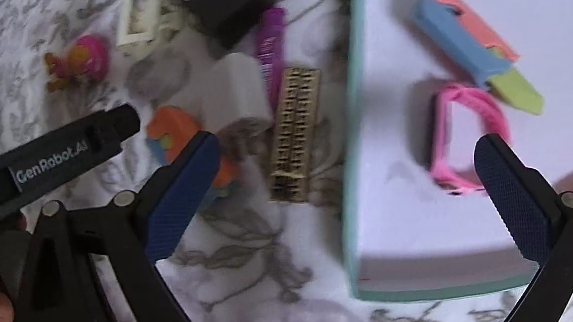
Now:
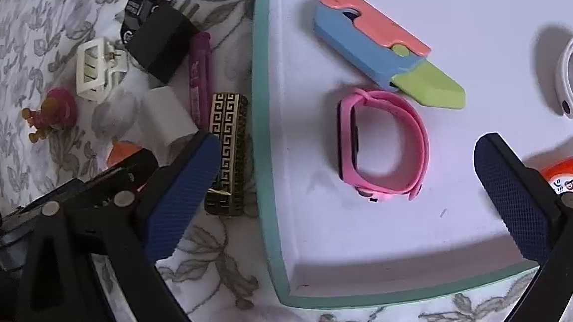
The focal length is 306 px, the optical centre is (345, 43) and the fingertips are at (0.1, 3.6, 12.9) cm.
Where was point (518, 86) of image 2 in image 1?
out of view
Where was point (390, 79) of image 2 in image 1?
[487, 79]
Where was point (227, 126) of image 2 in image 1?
[301, 103]
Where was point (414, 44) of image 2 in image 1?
[507, 48]
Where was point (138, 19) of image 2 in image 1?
out of view
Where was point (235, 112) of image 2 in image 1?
[313, 90]
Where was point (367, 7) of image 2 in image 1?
[465, 7]
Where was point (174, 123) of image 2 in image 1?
[249, 92]
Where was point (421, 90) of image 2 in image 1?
[512, 92]
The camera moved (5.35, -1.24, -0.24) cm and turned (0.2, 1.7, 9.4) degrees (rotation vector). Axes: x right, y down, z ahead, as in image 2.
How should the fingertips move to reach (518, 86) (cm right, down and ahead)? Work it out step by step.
Same point in image 1: out of view, so can't triangulate
Estimated depth ≈ 17.5 cm
Right of the camera ≈ 11.3 cm
Down from the camera ≈ 2.8 cm
From the fingertips = (right, down, depth) − fingertips = (11.3, 2.8, 17.5) − (0.1, 3.6, 12.9) = (11.2, -0.8, 4.6) cm
Between the fingers? no
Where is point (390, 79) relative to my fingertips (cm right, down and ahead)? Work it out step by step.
Same point in image 1: (487, 79)
Lens distortion: too large to triangulate
Estimated depth ≈ 16.3 cm
Right of the camera = (x − centre x) × depth / focal length = (390 − 345) × 16.3 / 306 = 2.4 cm
Down from the camera = (y − centre y) × depth / focal length = (79 − 43) × 16.3 / 306 = 1.9 cm
From the fingertips = (right, down, depth) − fingertips = (2.4, 1.9, 16.3) − (0.1, 3.6, 12.9) = (2.3, -1.7, 3.4) cm
Between the fingers? no
